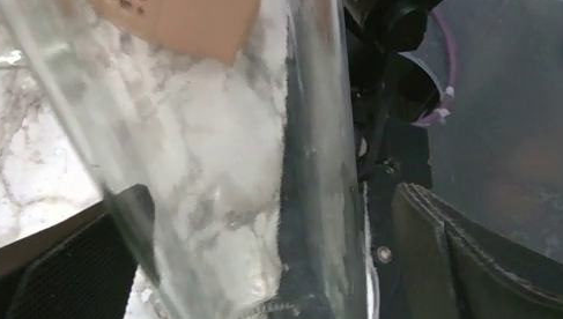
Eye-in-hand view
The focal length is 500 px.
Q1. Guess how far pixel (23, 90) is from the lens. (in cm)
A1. Approximately 36.7 centimetres.

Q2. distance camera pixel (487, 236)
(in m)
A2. Approximately 0.102 metres.

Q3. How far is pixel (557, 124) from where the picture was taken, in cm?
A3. Approximately 53.2 centimetres.

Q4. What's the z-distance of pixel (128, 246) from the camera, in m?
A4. Approximately 0.134 metres.

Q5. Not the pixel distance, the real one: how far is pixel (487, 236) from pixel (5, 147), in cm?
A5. Approximately 33.1 centimetres.

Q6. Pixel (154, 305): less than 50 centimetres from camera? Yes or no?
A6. Yes.

